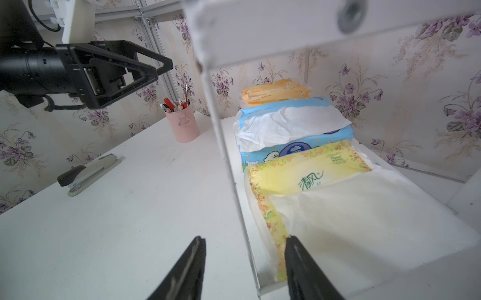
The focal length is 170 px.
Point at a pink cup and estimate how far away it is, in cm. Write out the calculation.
Position in the image: (181, 119)
Endpoints: (178, 111), (188, 141)
Size in the image = sqrt((188 - 178)^2 + (141 - 111)^2) = 32 px
Real size ≈ 11.1 cm
Depth = focal length * real size / size in the image = 170 * 11.1 / 32 = 59.0 cm
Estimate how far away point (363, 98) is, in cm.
42.4
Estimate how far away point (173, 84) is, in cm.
83.2
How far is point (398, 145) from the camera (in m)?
0.43
